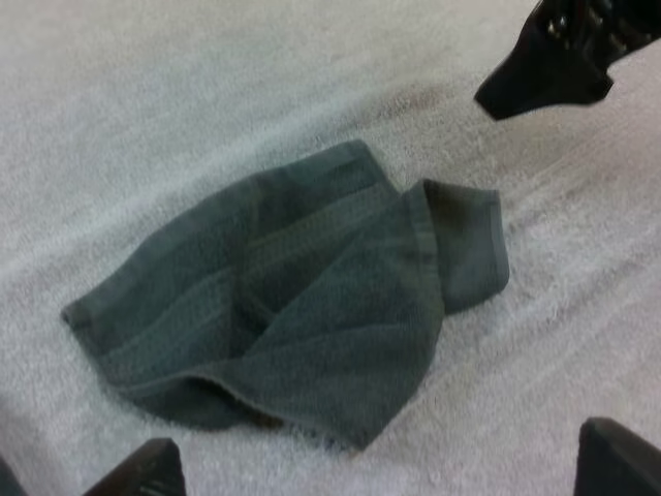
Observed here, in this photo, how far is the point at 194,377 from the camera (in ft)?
1.24

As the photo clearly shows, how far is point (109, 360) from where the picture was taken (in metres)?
0.38

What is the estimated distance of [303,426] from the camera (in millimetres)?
376

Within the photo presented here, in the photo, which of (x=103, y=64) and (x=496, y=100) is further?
(x=103, y=64)

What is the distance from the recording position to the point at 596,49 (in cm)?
31.9

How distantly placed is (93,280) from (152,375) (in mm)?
74

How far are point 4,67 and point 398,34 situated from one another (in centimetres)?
30.1

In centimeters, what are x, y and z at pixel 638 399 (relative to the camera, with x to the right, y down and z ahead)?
(19.4, 9.2, 41.7)

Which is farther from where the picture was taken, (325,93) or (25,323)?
(325,93)

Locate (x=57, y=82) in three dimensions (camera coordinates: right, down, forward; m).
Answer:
(-0.205, -0.127, 0.456)

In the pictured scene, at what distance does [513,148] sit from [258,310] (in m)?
0.24

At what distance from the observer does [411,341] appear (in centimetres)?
40.8

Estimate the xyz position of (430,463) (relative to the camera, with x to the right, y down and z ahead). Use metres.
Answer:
(0.052, 0.122, 0.379)

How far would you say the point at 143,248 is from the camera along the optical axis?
41.1 centimetres

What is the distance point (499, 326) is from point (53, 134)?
0.33m

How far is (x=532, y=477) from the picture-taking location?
38.4 cm

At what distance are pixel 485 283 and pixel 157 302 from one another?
21.9 cm

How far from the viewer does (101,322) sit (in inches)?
15.21

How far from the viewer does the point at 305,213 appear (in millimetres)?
438

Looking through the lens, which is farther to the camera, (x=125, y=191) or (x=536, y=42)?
(x=125, y=191)

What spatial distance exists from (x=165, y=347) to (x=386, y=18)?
0.33 meters
